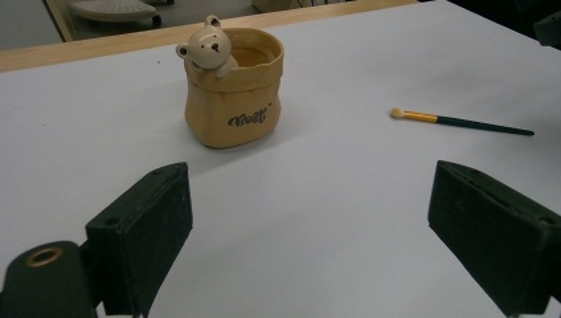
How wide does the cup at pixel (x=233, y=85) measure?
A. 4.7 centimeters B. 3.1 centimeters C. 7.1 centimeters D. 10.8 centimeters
C
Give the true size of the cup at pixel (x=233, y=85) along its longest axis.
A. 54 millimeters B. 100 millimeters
B
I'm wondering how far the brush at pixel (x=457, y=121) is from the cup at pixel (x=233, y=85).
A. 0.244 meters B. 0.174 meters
A
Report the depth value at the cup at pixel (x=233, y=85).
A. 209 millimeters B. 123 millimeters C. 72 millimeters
A
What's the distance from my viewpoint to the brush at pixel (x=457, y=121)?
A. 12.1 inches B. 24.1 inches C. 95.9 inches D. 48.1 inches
A
